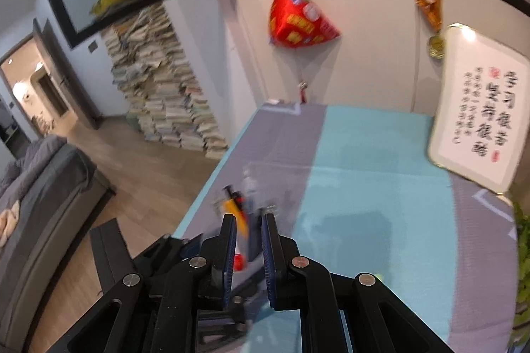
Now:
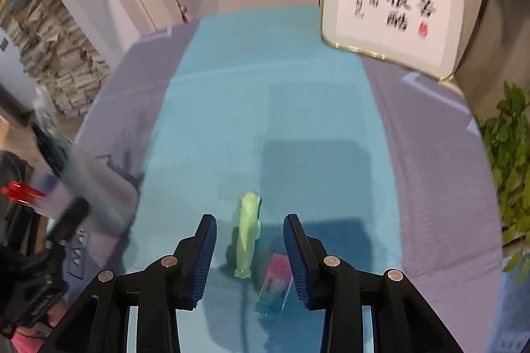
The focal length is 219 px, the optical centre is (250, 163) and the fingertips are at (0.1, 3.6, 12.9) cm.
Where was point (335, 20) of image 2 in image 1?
[439, 144]
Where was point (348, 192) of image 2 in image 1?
[427, 279]
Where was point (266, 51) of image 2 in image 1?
[386, 159]
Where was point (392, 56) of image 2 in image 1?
[471, 176]
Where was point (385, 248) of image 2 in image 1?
[441, 314]
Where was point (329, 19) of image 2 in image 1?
[435, 143]
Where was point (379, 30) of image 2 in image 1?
[467, 155]
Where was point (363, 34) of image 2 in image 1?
[455, 157]
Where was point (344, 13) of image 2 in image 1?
[446, 138]
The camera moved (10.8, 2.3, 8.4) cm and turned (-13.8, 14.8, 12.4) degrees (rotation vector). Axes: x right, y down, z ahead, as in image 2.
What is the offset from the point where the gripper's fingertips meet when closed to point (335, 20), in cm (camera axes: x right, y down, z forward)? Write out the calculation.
In image 1: (439, 144)
Lens distortion: too large to triangulate
Estimated depth: about 21.9 cm
Right of the camera: about 10.9 cm
Down from the camera: about -18.2 cm
From the fingertips = (right, down, depth) - fingertips = (10.9, -18.2, 21.9) - (0.1, 3.6, 12.9) = (10.8, -21.8, 9.0) cm
Between the fingers? no
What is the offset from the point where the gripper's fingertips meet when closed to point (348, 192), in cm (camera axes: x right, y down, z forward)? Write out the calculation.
In image 1: (427, 279)
Lens distortion: too large to triangulate
Estimated depth: about 16.5 cm
Right of the camera: about 8.0 cm
Down from the camera: about 2.4 cm
From the fingertips = (right, down, depth) - fingertips = (8.0, 2.4, 16.5) - (0.1, 3.6, 12.9) = (7.9, -1.2, 3.6) cm
Between the fingers? no
